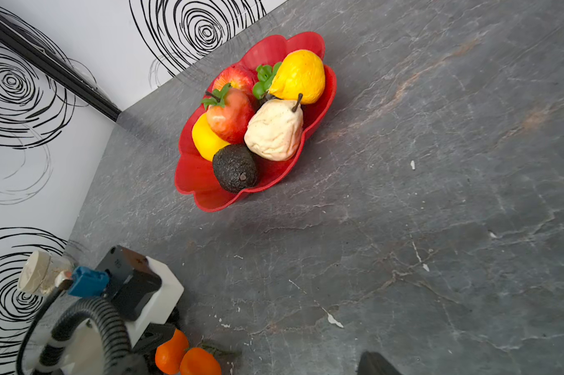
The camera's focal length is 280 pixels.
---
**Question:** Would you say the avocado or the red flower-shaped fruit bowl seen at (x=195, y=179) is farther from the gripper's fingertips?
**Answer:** the red flower-shaped fruit bowl

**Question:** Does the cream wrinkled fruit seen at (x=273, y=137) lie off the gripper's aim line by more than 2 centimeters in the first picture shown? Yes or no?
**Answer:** yes

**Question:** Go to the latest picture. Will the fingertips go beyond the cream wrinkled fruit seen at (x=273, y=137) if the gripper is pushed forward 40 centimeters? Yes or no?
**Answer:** yes

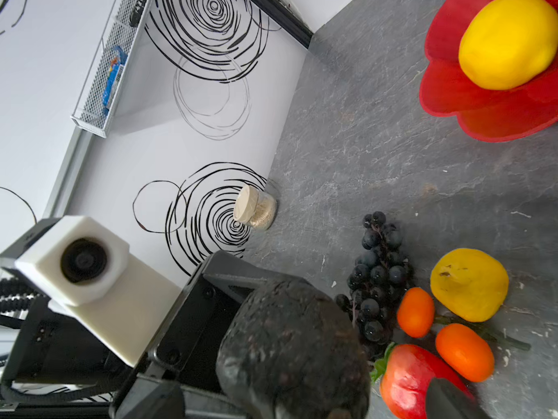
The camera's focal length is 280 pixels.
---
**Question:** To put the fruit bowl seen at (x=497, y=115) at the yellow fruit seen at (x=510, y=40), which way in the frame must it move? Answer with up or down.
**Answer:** up

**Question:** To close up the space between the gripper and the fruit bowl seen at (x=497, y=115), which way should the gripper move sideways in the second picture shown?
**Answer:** right

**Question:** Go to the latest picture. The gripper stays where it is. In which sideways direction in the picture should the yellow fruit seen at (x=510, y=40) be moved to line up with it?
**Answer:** left

